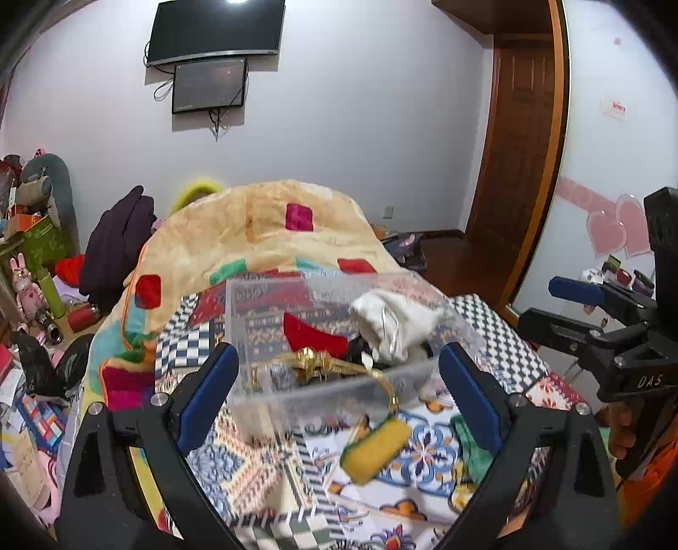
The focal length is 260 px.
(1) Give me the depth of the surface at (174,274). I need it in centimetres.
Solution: 54.4 cm
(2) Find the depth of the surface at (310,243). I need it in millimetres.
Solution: 668 mm
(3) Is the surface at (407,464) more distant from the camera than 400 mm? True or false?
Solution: false
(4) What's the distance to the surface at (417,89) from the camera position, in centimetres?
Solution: 143.6 cm
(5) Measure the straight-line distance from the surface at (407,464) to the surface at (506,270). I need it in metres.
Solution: 2.079 m
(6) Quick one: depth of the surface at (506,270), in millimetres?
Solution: 1808 mm
